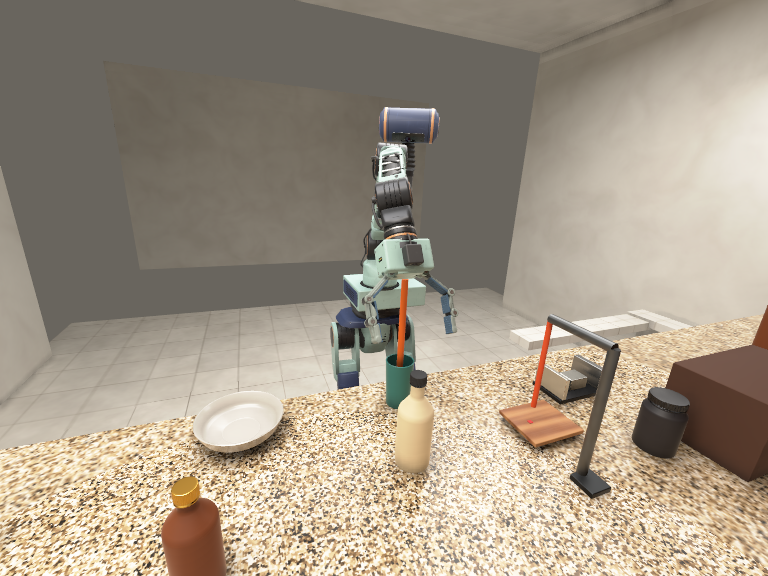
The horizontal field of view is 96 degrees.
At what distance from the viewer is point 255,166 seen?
5.30 meters

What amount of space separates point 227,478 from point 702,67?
340.0cm

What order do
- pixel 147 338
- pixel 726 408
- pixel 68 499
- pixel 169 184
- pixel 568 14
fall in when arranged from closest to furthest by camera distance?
pixel 68 499, pixel 726 408, pixel 568 14, pixel 147 338, pixel 169 184

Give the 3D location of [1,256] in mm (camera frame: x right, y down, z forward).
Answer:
(-2497, -206, 2269)

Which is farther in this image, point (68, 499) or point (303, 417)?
point (303, 417)

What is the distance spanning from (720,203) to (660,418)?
2.35 m

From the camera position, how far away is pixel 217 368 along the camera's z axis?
8.750 feet

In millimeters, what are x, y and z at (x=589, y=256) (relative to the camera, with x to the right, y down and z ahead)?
(1853, -284, 3134)

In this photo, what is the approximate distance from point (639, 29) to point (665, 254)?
1706mm

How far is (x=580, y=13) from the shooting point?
104.20 inches

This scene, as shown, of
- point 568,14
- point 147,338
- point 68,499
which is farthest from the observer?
point 147,338

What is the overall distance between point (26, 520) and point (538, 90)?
4.37 metres

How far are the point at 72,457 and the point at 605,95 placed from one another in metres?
3.83

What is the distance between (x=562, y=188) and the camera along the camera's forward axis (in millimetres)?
3350

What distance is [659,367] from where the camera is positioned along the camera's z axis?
111.7cm

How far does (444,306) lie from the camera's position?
2.208 feet

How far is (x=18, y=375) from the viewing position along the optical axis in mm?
2344

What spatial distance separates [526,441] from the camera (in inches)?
30.34

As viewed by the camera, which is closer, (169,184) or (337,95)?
(169,184)

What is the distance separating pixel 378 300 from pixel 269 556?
84.4 cm

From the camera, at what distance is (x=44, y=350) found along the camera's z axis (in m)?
2.65

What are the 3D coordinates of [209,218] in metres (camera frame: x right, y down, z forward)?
(-2.655, -1.058, 5.289)

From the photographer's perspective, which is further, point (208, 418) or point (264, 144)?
point (264, 144)
